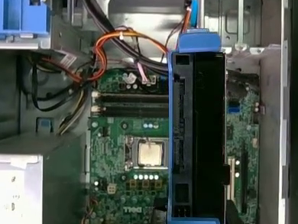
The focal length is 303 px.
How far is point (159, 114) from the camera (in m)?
0.434
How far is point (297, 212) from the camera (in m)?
0.284
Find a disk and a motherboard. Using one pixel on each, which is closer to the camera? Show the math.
Disk: at (197, 128), depth ≈ 12.8 cm
Motherboard: at (131, 151), depth ≈ 43.2 cm
Comparison: 12.8 < 43.2
Answer: disk
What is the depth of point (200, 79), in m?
0.128
